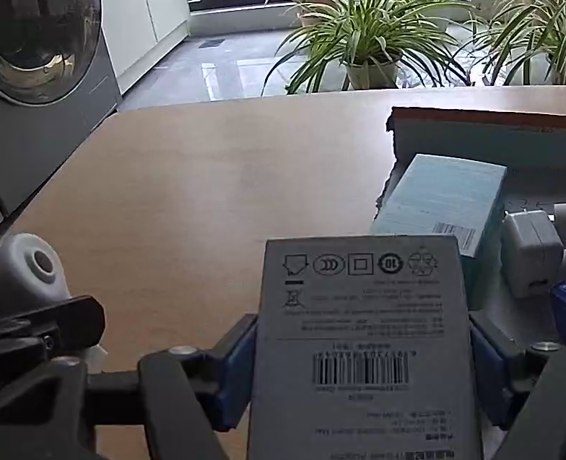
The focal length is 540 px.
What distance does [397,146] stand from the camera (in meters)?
0.43

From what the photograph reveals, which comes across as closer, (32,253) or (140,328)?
(32,253)

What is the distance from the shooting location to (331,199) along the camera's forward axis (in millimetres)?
415

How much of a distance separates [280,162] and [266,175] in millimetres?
22

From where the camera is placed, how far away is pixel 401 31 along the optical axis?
3.939 ft

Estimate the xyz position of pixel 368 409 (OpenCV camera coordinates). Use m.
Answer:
(0.018, 0.039, 0.113)

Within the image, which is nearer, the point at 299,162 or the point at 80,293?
the point at 80,293

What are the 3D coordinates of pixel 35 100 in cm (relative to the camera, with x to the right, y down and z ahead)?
(-59.3, -29.2, 115.2)

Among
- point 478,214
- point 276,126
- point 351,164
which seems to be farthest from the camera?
point 276,126

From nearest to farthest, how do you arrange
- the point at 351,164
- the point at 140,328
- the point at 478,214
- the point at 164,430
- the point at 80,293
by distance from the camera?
the point at 164,430, the point at 478,214, the point at 140,328, the point at 80,293, the point at 351,164

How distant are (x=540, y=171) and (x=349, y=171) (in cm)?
15.5

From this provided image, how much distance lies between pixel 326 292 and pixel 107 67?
4.996ft

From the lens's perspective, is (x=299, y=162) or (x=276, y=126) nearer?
(x=299, y=162)

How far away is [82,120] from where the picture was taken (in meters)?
1.38

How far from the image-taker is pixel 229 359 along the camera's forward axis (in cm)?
11.0

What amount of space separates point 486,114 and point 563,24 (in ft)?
2.86

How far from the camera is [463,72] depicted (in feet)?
3.85

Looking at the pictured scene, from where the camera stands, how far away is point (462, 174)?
34.9cm

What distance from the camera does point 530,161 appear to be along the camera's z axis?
385 mm

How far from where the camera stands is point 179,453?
66 mm

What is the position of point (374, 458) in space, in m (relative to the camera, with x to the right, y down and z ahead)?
(0.018, 0.048, 0.105)

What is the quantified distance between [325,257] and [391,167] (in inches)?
12.22

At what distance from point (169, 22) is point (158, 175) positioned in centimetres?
155.5
